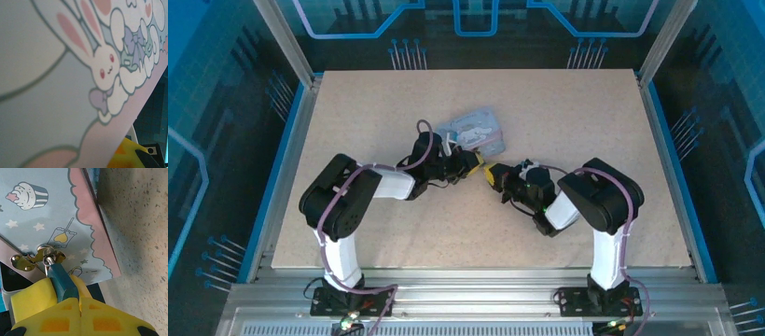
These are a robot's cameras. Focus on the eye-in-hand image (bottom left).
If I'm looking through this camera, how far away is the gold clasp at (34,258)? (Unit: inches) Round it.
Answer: 5 in
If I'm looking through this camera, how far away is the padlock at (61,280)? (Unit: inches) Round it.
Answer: 4 in
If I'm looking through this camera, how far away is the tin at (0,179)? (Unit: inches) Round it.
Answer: 3 in
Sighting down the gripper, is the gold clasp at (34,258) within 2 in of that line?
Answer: yes
